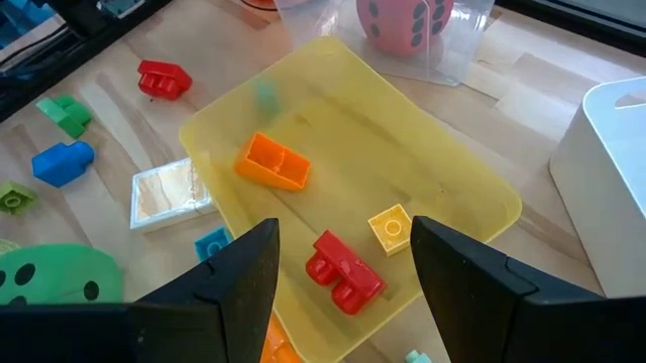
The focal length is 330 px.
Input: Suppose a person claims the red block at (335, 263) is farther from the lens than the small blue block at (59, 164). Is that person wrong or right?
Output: Wrong
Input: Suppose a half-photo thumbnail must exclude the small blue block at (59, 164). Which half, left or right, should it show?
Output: Right
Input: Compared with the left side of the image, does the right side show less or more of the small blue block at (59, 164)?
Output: Less
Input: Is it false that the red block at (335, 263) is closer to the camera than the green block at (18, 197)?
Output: No
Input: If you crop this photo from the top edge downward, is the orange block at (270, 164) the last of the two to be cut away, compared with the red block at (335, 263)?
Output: No
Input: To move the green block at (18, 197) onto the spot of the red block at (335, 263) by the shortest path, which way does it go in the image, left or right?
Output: Right
